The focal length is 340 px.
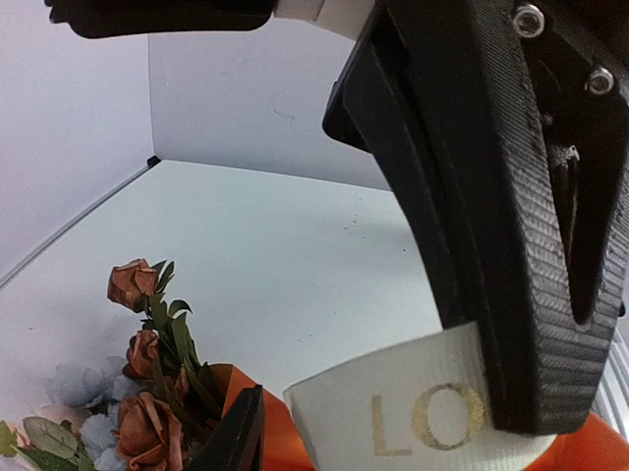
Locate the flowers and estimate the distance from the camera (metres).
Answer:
[147, 397], 0.143 metres

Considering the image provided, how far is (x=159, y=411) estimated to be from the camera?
0.142 m

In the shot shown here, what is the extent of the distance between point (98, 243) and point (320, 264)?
0.309 metres

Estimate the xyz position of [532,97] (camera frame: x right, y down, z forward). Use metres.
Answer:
(0.030, -0.018, 0.035)

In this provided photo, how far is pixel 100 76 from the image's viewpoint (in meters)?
0.471

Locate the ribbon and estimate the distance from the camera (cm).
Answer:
(412, 418), 3.9 cm

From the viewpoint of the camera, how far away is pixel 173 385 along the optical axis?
184 mm

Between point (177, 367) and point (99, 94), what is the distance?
51.6 cm

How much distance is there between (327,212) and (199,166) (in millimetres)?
300

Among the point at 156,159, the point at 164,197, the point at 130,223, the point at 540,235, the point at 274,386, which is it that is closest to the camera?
the point at 540,235

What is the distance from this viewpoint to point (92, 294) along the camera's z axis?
32.6 cm

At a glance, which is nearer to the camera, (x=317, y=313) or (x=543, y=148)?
(x=543, y=148)

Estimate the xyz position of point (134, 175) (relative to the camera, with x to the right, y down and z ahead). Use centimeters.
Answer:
(-36.6, -11.6, 64.3)

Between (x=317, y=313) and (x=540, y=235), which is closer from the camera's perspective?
(x=540, y=235)

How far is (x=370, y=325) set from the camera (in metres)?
0.330

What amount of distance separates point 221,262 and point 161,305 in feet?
0.547

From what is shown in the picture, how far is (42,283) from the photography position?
0.327 meters

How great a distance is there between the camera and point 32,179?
0.380 m

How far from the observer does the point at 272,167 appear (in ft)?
2.184
